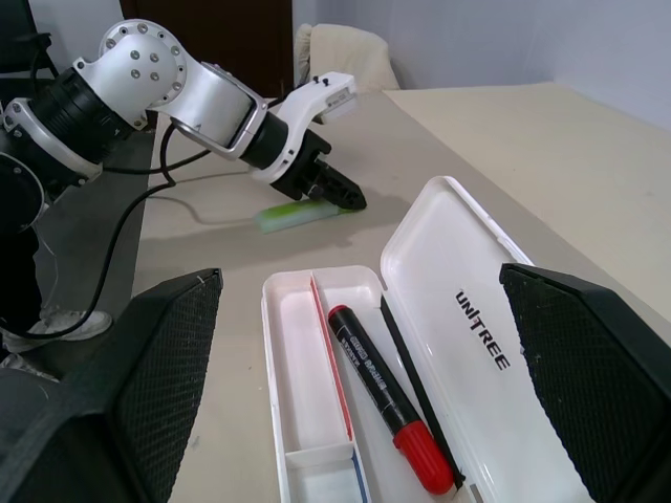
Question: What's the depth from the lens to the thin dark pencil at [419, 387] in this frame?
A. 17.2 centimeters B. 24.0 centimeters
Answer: B.

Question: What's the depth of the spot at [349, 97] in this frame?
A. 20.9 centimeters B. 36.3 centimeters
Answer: B.

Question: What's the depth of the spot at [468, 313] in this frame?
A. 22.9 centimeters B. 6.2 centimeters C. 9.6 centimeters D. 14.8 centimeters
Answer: A.

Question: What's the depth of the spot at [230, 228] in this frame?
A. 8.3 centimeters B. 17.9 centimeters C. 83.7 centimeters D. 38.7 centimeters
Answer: D.

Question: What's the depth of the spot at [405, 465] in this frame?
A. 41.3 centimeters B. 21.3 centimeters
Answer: B.

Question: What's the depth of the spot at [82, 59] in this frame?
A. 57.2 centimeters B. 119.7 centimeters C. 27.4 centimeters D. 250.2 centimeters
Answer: C.

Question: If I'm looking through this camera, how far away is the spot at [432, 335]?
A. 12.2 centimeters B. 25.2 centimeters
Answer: B.

